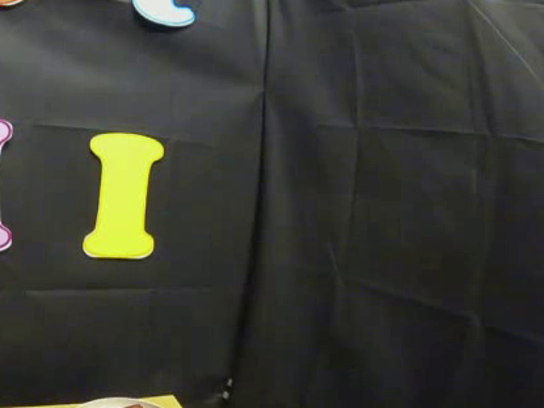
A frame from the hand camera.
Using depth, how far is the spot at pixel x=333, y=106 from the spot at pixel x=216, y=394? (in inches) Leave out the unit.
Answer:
35.2
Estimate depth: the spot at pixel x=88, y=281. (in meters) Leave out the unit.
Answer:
0.821
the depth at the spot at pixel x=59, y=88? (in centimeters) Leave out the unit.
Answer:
81.6
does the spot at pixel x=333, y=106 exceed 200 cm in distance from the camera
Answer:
No
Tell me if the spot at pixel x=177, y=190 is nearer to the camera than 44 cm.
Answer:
No
